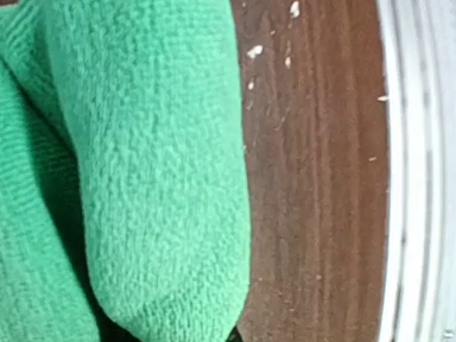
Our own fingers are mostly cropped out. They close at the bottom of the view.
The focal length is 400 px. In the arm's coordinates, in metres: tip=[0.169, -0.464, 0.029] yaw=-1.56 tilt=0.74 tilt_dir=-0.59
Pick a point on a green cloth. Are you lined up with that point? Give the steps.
Green cloth: pixel (16, 176)
Where the gripper would land if lowered vertically: (148, 313)
Gap right in the image ≈ -0.041 m
Gap up in the image ≈ 0.040 m
Image right, in the arm's axes = (cos(yaw), sin(yaw)) = (cos(-1.56), sin(-1.56)) = (0.011, -1.000)
Image up, in the arm's axes = (-sin(yaw), cos(yaw)) = (1.000, 0.011)
Move = gap right × image right + gap up × image up = -0.041 × (0.011, -1.000) + 0.040 × (1.000, 0.011) = (0.040, 0.041) m
Goal = tip + move = (0.169, -0.464) + (0.040, 0.041) = (0.209, -0.423) m
Distance to move = √(0.040² + 0.041²) = 0.057 m
Lined up (within 0.02 m)? 0.057 ≥ 0.02, so no
